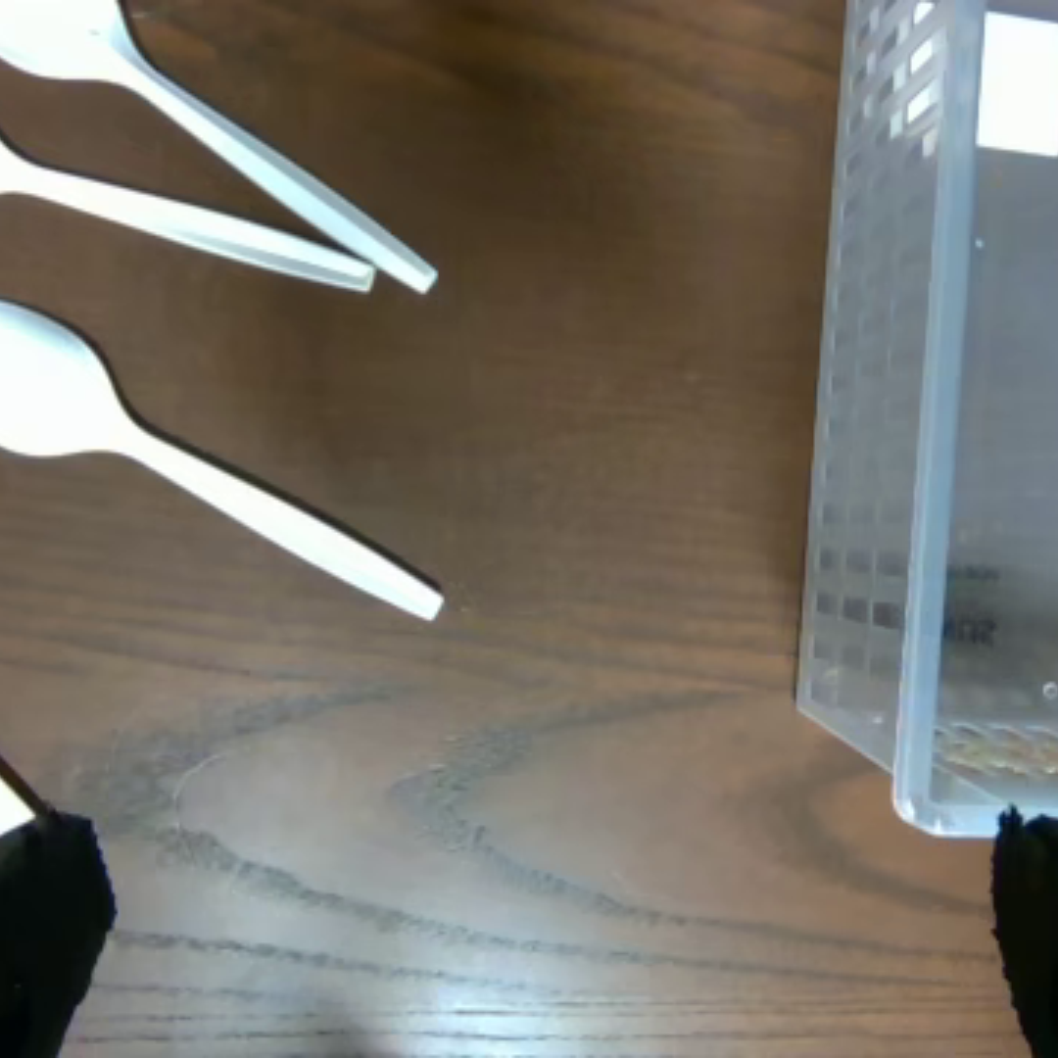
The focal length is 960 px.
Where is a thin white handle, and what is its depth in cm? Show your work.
Location: (268, 515)
Endpoints: (132, 438), (437, 610)
Apparent size = sqrt((437 - 132)^2 + (610 - 438)^2) = 350 px
True size ≈ 10.0 cm
Depth = focal length * true size / apparent size = 960 * 10.0 / 350 = 27.4 cm
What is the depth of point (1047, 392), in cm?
31.7
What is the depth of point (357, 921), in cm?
28.3
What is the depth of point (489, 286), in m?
0.288
